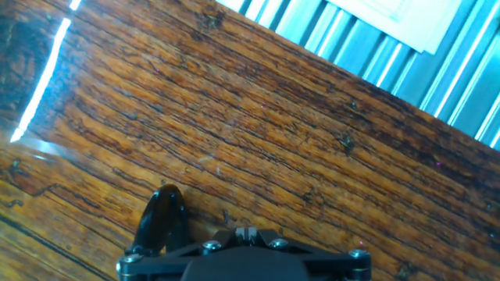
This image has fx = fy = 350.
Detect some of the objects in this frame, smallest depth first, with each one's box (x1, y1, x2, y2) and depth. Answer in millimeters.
1. glossy black plastic object: [125, 184, 189, 257], 332 mm
2. white paper sheet: [328, 0, 461, 55], 419 mm
3. corrugated metal sheet: [218, 0, 500, 149], 425 mm

